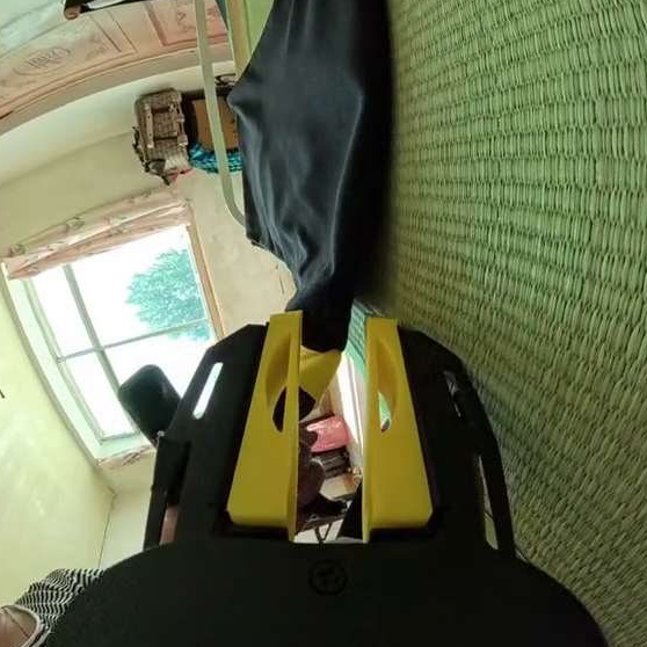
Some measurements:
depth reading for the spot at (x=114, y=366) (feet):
8.9
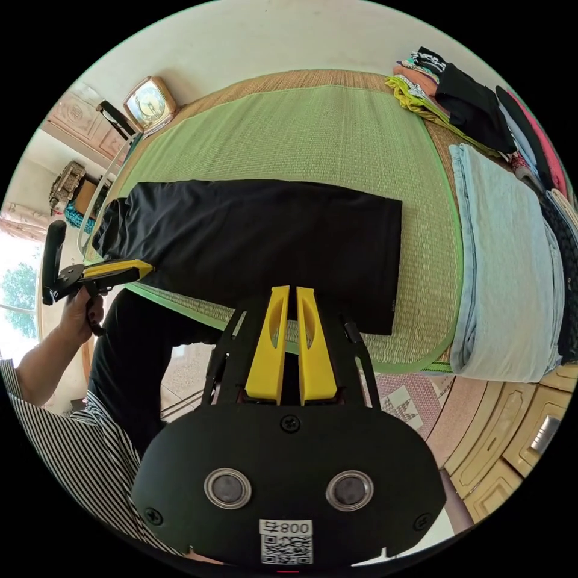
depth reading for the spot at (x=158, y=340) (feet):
0.9
